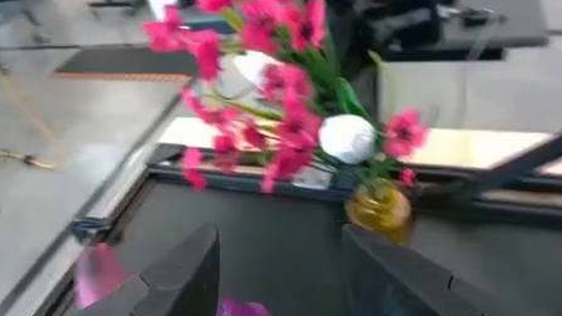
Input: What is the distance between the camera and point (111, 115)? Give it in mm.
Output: I'd say 2802 millimetres.
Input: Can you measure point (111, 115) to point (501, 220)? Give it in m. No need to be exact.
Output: It's about 2.74 metres.
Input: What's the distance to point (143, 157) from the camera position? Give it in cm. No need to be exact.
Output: It's roughly 234 centimetres from the lens.
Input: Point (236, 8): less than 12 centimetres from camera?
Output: no
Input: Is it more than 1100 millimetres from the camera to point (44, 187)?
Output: yes
